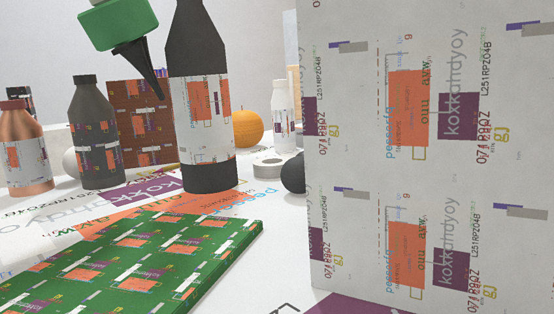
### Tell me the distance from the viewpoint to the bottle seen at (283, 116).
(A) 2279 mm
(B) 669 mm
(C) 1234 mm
(B)

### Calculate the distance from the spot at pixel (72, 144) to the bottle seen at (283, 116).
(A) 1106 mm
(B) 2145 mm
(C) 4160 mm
(A)

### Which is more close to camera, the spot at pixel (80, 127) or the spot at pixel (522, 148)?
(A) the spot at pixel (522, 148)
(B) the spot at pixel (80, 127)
(A)

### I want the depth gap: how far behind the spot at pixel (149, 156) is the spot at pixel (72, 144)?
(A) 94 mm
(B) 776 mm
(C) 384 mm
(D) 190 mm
(B)

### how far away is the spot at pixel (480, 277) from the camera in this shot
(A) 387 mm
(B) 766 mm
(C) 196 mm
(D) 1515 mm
(C)

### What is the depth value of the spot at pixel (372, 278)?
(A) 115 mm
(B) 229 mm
(B)

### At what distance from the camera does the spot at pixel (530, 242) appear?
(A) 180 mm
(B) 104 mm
(A)

